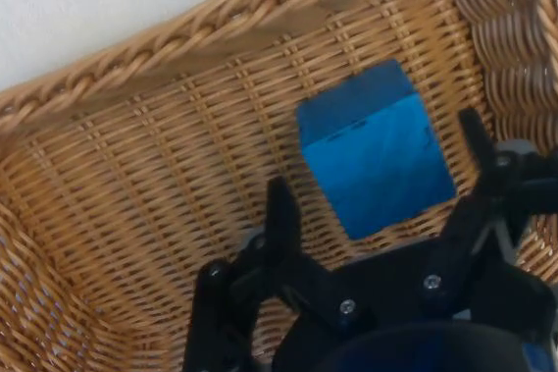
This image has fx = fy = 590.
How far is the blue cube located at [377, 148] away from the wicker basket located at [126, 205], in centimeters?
About 14.0 centimeters
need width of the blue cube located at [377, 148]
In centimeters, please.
About 5.0 centimeters
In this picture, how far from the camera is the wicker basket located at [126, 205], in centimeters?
About 30.8 centimeters
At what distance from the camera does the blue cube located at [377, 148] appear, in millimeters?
About 238 millimeters
